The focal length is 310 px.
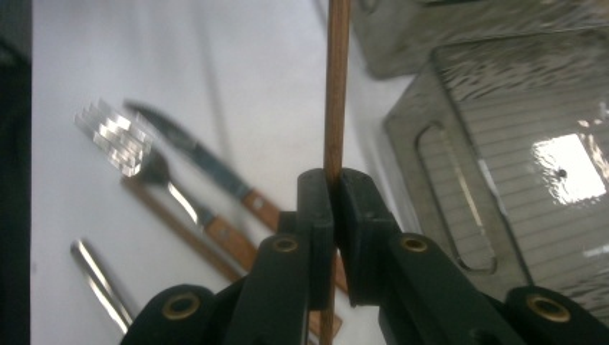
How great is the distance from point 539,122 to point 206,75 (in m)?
0.27

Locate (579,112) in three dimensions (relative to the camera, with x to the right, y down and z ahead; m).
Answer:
(0.233, -0.051, 0.261)

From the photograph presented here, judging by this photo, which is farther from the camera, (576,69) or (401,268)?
(576,69)

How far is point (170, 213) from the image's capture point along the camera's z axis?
0.639 ft

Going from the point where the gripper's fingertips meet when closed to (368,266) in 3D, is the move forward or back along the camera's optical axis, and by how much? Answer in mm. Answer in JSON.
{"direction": "back", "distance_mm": 38}

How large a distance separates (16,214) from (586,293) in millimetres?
392

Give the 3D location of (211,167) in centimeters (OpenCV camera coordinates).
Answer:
(-6.0, -0.4, 20.5)

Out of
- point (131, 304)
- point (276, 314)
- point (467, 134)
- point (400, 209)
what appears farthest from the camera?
point (400, 209)

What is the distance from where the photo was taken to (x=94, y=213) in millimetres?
190

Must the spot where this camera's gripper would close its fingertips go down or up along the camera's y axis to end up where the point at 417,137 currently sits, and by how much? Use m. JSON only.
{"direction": "up", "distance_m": 0.031}

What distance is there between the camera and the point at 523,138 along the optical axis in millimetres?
246

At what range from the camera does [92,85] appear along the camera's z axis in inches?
8.43

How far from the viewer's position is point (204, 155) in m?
0.21

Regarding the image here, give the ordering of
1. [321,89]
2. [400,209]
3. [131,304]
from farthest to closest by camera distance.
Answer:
[321,89] → [400,209] → [131,304]

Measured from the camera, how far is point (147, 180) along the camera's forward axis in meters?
0.20

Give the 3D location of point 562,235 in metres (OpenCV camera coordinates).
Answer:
(0.189, 0.045, 0.226)

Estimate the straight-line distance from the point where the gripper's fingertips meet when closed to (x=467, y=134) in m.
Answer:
0.09

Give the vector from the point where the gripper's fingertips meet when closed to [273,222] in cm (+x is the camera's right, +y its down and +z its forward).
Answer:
(-2.7, 2.2, 8.0)

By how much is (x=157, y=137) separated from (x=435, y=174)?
180 mm

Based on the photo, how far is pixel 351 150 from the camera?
8.86 inches

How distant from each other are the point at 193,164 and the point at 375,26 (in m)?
0.16

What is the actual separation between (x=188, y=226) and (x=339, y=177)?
134 millimetres

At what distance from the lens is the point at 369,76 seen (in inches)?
9.70

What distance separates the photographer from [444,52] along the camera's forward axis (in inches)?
6.68

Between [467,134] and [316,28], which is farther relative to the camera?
[316,28]

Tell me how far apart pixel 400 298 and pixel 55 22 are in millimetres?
290

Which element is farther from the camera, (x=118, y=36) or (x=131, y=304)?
(x=118, y=36)
